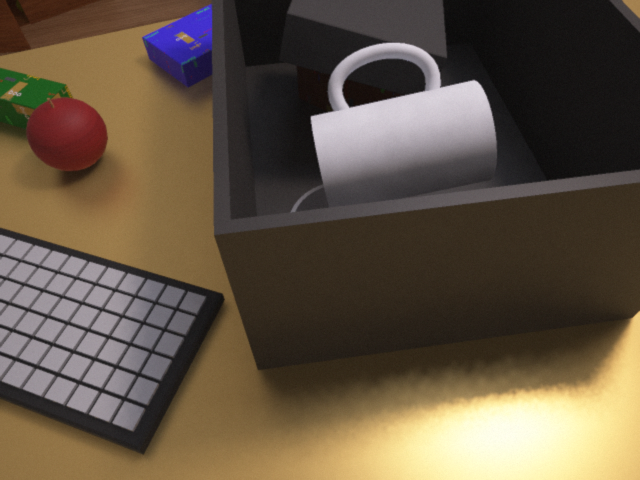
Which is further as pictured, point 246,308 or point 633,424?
point 633,424

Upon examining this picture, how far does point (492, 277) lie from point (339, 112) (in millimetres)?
147

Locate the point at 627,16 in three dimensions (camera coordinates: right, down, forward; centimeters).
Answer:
(21.8, -15.8, 35.8)

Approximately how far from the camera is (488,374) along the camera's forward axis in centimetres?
37.9

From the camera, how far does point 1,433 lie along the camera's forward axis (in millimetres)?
364

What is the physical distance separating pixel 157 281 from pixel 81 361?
0.08 m

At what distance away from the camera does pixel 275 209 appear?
0.48 meters

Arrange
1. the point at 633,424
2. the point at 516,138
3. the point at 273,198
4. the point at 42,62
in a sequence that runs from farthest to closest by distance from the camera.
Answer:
the point at 42,62, the point at 516,138, the point at 273,198, the point at 633,424

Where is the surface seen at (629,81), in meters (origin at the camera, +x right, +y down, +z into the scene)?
(0.221, -0.113, 0.362)

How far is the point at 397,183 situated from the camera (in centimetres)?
33.2

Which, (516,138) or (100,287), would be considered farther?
(516,138)

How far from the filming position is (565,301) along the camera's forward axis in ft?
1.19

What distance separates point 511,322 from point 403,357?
3.35 inches

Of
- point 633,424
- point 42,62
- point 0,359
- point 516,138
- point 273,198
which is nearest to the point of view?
point 633,424

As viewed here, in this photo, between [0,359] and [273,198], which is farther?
[273,198]

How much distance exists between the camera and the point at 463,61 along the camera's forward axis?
612 millimetres

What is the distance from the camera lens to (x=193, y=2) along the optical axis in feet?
7.10

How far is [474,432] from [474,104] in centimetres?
22.3

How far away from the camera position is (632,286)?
35.9 centimetres

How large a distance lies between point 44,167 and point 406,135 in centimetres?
40.1

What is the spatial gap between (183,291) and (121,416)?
0.10m

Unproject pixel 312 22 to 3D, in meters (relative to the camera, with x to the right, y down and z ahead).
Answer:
(-0.006, -0.173, 0.402)

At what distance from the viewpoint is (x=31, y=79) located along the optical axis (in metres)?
0.56
